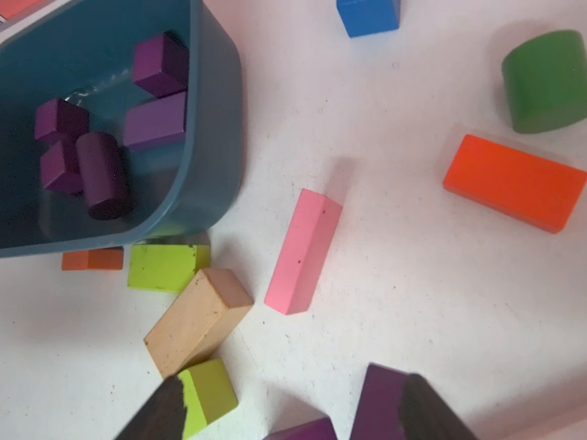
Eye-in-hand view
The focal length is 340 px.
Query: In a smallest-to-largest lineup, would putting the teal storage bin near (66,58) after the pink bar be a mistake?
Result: No.
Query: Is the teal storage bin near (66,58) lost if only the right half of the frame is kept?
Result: Yes.
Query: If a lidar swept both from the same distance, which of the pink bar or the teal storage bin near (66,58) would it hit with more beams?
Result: The teal storage bin.
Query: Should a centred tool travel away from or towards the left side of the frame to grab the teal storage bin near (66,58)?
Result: Towards.
